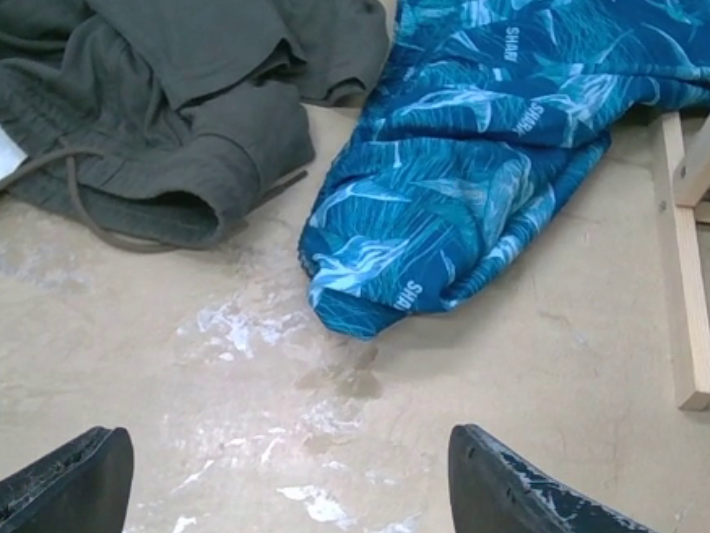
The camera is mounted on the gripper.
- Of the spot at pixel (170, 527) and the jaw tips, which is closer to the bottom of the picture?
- the spot at pixel (170, 527)
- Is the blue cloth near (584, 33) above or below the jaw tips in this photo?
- above
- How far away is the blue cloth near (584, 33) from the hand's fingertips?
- around 0.42m
